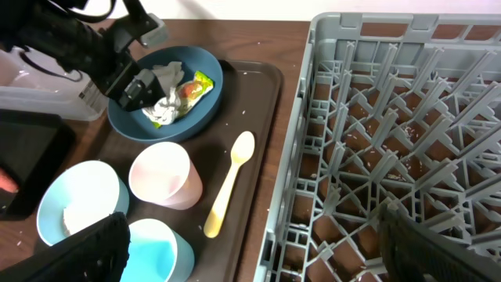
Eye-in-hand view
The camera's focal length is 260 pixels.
Operator: With y growing downward, would a filter keeping objects whose y is smaller than the y of the pink cup at (164, 178) keep the small light blue cup at (160, 262)?
Robot: No.
Operator: Which direction of camera yaw, left or right, would take the grey rack at (435, 132) farther from the middle of the image?
Robot: Left.
Operator: Suppose a toy car drives from the grey rack at (435, 132) straight to the photo's right side. Does it have to cross the middle of the photo?
Robot: No.
Operator: Should someone who says the pink cup at (164, 178) appears left of the gripper in the wrist camera view be corrected?
Robot: No.
